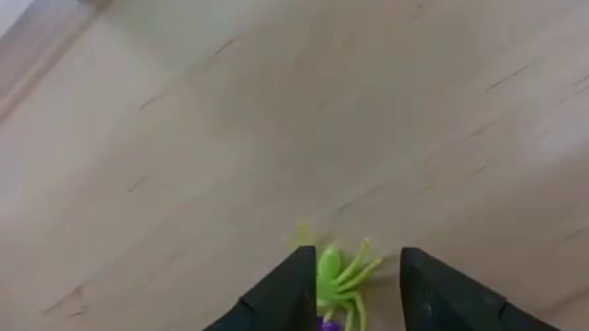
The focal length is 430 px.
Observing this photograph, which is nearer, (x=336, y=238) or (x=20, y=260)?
(x=336, y=238)

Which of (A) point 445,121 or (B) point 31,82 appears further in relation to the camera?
(B) point 31,82

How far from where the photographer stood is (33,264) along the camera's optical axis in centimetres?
15.9

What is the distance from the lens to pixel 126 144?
0.142m

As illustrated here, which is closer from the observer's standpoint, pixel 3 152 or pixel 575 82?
pixel 575 82

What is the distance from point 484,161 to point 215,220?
0.079 m

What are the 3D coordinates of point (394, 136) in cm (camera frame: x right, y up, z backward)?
(2.7, 0.8, -11.3)

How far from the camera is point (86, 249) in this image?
15.0 centimetres

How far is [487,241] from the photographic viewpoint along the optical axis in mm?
106

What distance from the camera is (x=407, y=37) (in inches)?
4.36

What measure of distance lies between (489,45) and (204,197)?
3.55 inches

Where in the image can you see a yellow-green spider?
(341,278)

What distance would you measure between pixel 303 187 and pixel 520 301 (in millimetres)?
65

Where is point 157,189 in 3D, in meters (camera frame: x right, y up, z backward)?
(-0.043, -0.008, -0.139)

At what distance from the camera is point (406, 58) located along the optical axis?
111mm

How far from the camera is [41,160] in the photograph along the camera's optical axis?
0.509 ft

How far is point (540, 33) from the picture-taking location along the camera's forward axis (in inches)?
3.94

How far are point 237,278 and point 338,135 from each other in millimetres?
54
